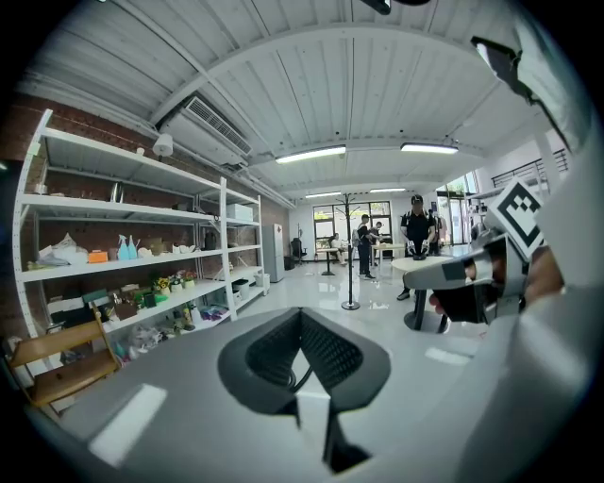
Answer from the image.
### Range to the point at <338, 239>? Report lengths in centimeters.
553.2 cm, roughly.

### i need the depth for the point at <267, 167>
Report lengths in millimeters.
The camera is 3032 mm from the point at <267, 167>.

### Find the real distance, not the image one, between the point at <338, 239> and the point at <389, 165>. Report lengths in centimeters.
They're about 318.0 cm apart.

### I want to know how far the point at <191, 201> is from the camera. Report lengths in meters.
Around 1.689 m.

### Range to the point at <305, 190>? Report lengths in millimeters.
4635 mm, roughly.

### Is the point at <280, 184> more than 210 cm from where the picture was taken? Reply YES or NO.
YES

